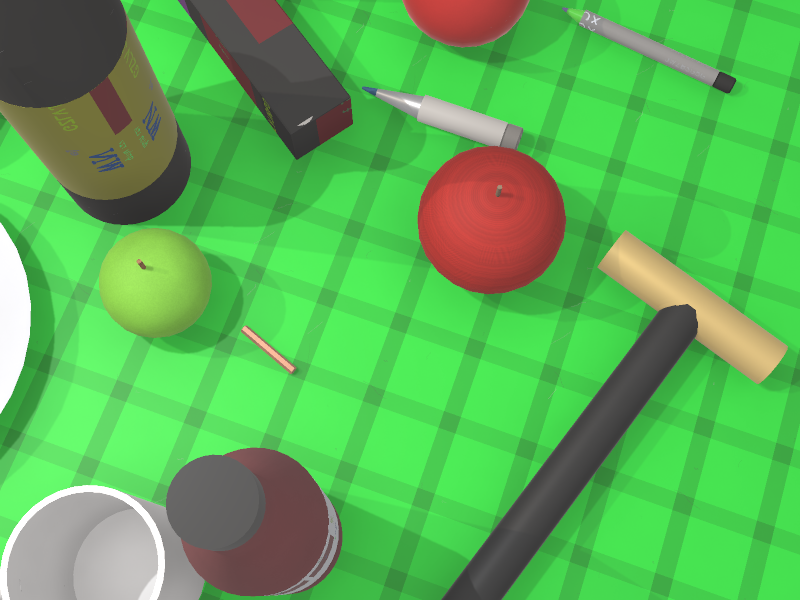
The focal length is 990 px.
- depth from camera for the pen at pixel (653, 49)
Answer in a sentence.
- The camera is separated from the pen at pixel (653, 49) by 61.5 centimetres.
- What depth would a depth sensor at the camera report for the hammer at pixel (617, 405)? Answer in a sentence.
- Seen from the camera, the hammer at pixel (617, 405) lies at a depth of 53.7 centimetres.
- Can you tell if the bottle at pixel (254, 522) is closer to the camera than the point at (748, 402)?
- Yes.
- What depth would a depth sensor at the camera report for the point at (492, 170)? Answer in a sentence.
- The camera is separated from the point at (492, 170) by 52.3 centimetres.
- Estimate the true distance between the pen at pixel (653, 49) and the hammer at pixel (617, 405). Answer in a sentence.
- The distance separating the pen at pixel (653, 49) and the hammer at pixel (617, 405) is roughly 22.9 centimetres.
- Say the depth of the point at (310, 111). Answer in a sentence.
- The estimated depth of the point at (310, 111) from the camera is 57.2 centimetres.
